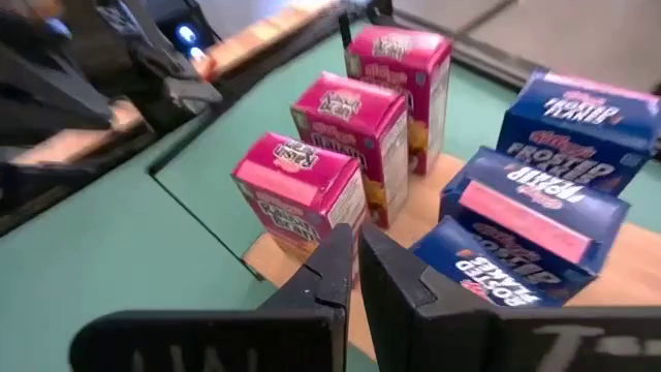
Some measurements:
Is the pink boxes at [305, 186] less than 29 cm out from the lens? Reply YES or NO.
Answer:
YES
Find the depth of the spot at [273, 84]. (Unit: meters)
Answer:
That's 0.531 m.
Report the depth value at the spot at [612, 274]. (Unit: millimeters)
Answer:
Roughly 242 mm.
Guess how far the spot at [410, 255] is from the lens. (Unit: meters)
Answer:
The spot at [410, 255] sits about 0.080 m away.
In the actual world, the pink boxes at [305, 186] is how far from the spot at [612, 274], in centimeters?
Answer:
Estimated: 23.5 cm.
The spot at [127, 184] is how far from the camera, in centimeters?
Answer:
Around 46.7 cm.
